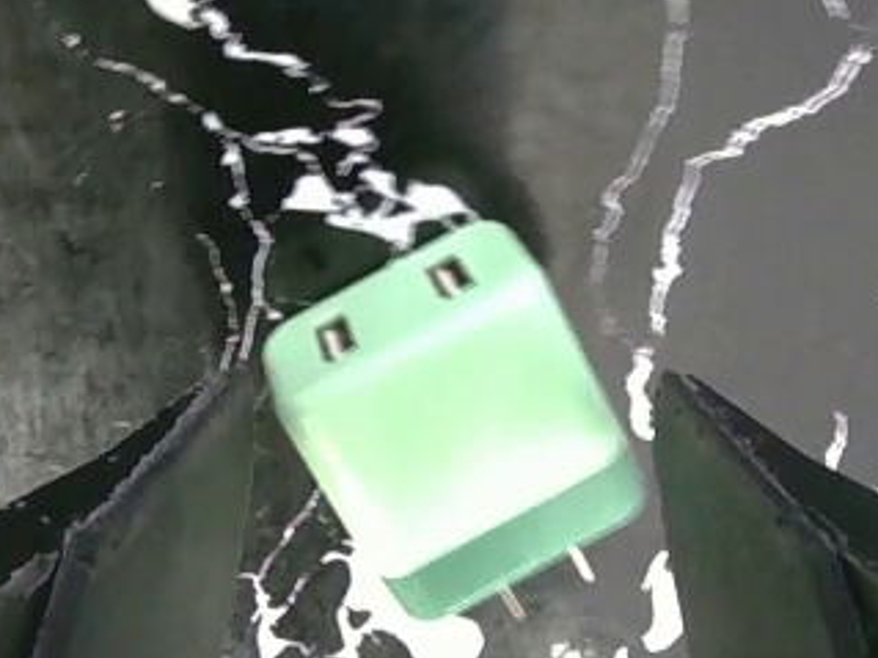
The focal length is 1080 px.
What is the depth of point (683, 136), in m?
0.168
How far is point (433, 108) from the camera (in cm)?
15.5
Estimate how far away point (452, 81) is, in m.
0.154
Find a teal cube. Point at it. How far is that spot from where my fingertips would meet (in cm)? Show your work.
Where the fingertips would meet: at (449, 394), depth ~ 14.9 cm
Teal cube: at (441, 406), depth ~ 14.4 cm
Ahead = object depth - fingertip depth = 14.4 - 14.9 = -0.5 cm
Right of the fingertips ~ -0.1 cm
Down from the fingertips ~ 0.1 cm
Straight-line distance = sqrt(ahead**2 + right**2 + down**2) = sqrt((-0.5)**2 + (-0.1)**2 + 0.1**2) = 0.5 cm
